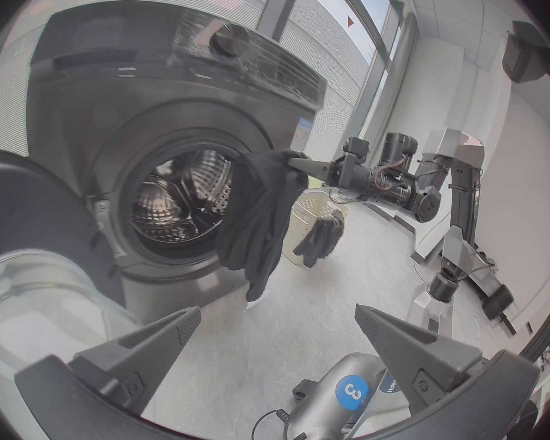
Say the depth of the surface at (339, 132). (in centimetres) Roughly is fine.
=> The surface at (339, 132) lies at roughly 170 cm from the camera.
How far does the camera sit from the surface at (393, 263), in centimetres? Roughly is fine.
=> The estimated depth of the surface at (393, 263) from the camera is 128 cm.
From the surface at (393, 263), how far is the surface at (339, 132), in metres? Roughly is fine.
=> The distance separating the surface at (393, 263) and the surface at (339, 132) is roughly 1.51 m.
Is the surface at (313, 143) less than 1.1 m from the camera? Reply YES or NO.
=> NO
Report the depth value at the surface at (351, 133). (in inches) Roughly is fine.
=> The camera is separated from the surface at (351, 133) by 69 in.
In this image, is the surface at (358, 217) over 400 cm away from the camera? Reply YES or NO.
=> NO
